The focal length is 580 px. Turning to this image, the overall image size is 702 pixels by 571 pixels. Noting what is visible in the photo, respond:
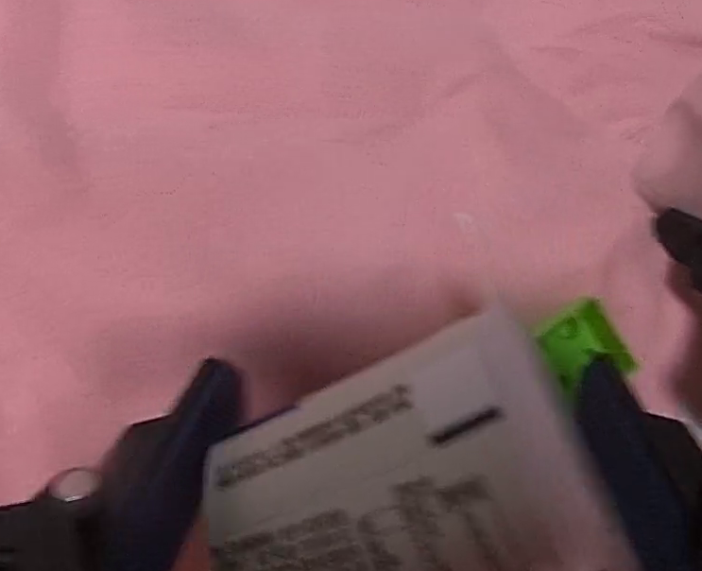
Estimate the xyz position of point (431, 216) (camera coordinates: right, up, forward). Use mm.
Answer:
(20, 17, 142)

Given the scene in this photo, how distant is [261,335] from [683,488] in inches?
3.52

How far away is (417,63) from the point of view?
6.05 inches

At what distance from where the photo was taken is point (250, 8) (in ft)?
0.49

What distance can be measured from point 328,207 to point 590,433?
0.08 metres

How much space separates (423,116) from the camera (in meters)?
0.15

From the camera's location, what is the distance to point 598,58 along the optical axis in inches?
6.57

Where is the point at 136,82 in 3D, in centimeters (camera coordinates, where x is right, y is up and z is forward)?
(-5.6, 5.0, 13.6)

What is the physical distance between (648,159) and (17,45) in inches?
7.47

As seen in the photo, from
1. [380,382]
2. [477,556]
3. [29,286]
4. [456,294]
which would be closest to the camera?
[477,556]

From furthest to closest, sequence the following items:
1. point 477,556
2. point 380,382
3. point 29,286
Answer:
point 29,286 → point 380,382 → point 477,556

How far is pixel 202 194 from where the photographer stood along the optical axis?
5.19 inches

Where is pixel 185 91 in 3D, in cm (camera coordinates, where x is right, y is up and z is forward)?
(-4.3, 4.8, 13.8)

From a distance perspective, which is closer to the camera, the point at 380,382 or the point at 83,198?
the point at 380,382

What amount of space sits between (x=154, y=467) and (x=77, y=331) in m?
0.05

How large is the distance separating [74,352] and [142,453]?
0.136ft

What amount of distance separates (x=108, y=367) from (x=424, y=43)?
4.77 inches

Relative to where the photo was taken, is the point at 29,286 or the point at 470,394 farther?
the point at 29,286

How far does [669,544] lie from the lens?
65 mm

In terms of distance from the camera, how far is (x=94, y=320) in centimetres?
11.9

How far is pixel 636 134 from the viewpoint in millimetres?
162

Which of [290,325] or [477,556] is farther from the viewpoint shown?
[290,325]

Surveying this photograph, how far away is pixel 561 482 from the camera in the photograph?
0.07 meters
